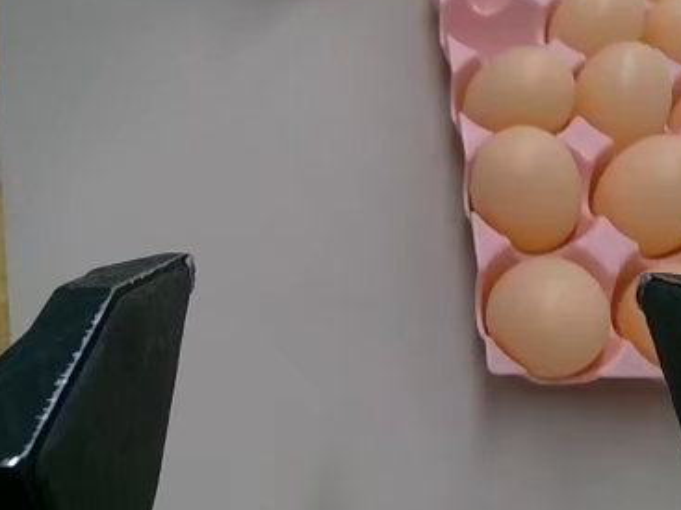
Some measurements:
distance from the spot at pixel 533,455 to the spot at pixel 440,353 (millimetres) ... 46
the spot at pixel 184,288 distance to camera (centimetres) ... 10
